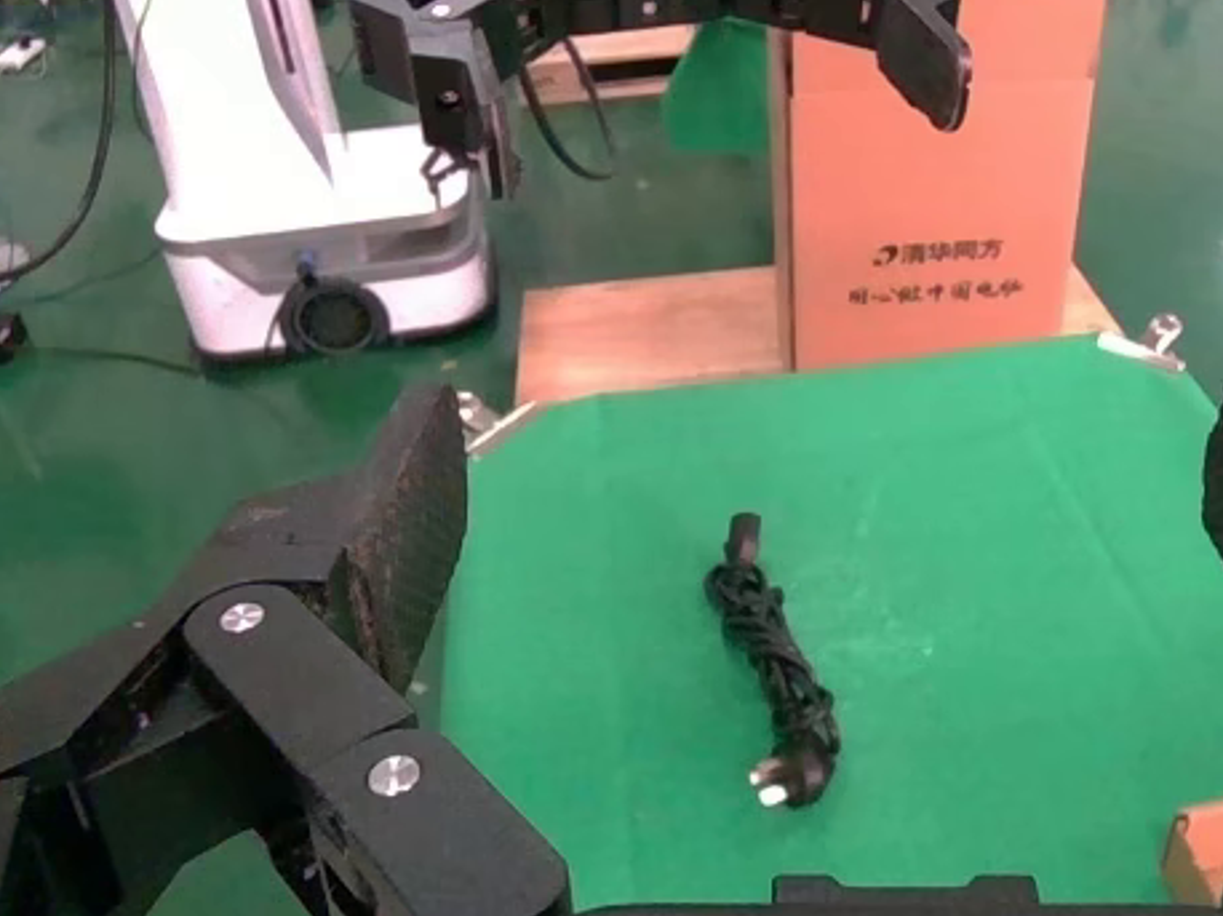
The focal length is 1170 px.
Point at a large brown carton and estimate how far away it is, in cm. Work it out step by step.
Location: (922, 212)
Edge pixels: (780, 144), (1087, 135)
Apparent span = sqrt((1087 - 780)**2 + (144 - 135)**2) = 307 px
Physical span ~ 39.7 cm
Depth = focal length * physical span / apparent span = 1170 * 39.7 / 307 = 151.3 cm
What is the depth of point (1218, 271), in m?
2.140
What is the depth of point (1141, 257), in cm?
219.6
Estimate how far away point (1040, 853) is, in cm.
61.0
